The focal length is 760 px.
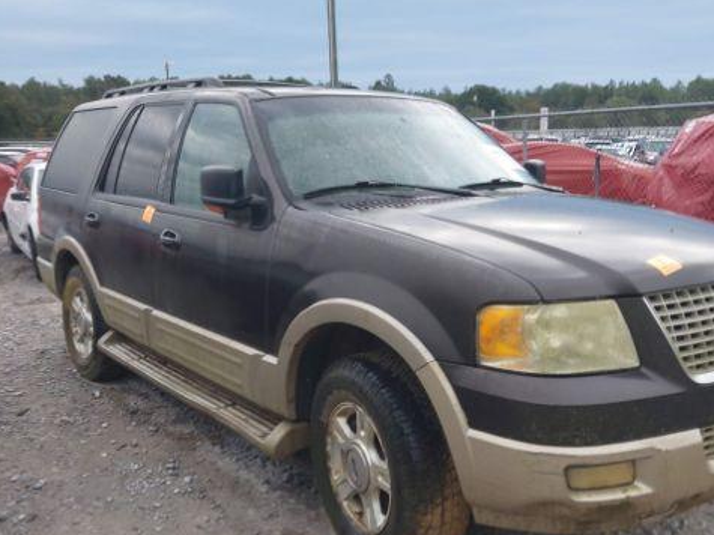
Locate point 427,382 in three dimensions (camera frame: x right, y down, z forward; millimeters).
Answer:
(235, 382, 2524)

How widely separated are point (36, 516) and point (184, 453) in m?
0.84

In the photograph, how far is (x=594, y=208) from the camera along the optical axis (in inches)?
131

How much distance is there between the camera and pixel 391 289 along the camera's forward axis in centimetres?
268

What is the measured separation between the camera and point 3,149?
28.4 metres

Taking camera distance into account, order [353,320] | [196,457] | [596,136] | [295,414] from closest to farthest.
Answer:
[353,320], [295,414], [196,457], [596,136]

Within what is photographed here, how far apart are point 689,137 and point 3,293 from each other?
8285mm

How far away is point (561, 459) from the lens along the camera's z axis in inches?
90.6

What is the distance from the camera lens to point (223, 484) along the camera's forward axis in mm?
3815

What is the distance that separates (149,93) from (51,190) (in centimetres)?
143

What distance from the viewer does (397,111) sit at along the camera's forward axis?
13.4 ft

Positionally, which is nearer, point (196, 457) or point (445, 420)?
point (445, 420)

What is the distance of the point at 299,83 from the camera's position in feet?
14.7

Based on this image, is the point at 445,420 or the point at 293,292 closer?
the point at 445,420

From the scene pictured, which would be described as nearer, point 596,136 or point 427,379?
point 427,379

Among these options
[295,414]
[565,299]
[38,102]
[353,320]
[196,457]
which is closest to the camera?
[565,299]

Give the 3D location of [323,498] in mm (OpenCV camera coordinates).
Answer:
(-136, 952, 3150)

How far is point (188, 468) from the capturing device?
4.02 metres

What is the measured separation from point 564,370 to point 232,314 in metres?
1.71

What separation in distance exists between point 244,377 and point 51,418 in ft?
6.56

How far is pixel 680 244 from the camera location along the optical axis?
273 cm

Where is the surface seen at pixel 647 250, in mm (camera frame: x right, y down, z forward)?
(1013, -60, 2622)

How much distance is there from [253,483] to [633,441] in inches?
82.5
